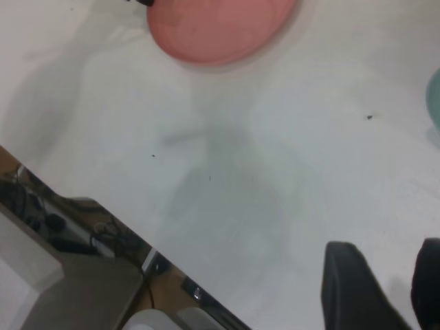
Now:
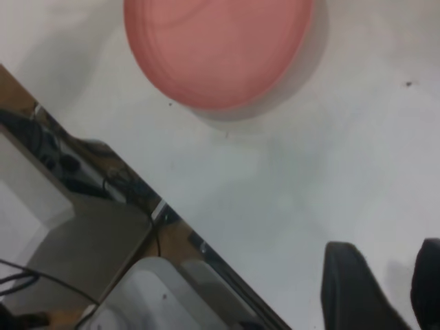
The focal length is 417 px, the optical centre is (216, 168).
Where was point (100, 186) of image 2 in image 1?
[87, 243]
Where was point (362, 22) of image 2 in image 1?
[321, 66]
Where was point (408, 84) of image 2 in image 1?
[368, 117]
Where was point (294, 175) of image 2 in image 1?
[276, 212]
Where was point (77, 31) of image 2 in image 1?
[57, 95]
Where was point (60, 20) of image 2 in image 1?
[40, 87]
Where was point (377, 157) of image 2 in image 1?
[350, 187]
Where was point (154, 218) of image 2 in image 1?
[144, 270]
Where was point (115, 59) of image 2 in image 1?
[96, 118]
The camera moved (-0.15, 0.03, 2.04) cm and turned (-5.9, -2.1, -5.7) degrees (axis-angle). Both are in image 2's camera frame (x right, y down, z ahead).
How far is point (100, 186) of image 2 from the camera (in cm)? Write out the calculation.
In image 1: (87, 243)
Lens distortion: small
Without the rotation = (87, 243) rotated by (5.9, 2.1, 5.7) degrees = (100, 187)
Disparity in y = 187 - 186 = 1 px, too small to triangulate
Depth ~ 156.8 cm
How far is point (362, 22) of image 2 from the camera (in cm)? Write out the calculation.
In image 1: (321, 66)
Lens distortion: small
Without the rotation = (321, 66) rotated by (5.9, 2.1, 5.7) degrees = (353, 30)
Disparity in x = 353 - 362 = -9 px, too small to triangulate
Depth ~ 41.7 cm
